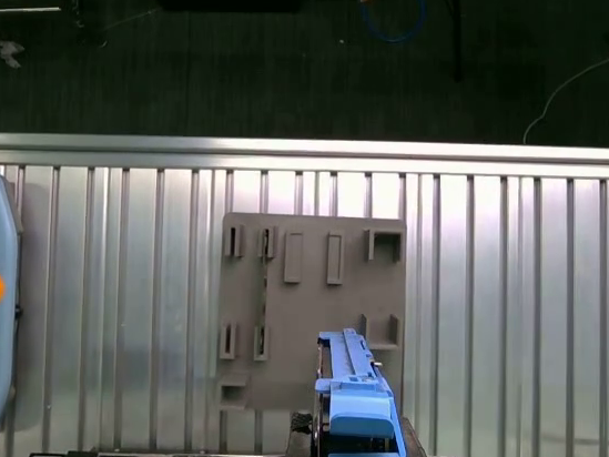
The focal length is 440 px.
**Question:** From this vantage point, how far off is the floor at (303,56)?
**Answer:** 133.8 centimeters.

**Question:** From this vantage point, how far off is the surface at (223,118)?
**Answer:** 133.8 centimeters.

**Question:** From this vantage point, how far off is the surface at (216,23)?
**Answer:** 135.0 centimeters.

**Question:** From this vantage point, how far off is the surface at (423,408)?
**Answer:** 48.6 centimeters.

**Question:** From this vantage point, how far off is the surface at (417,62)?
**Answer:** 132.9 centimeters.

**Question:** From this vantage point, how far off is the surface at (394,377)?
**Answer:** 48.4 centimeters.

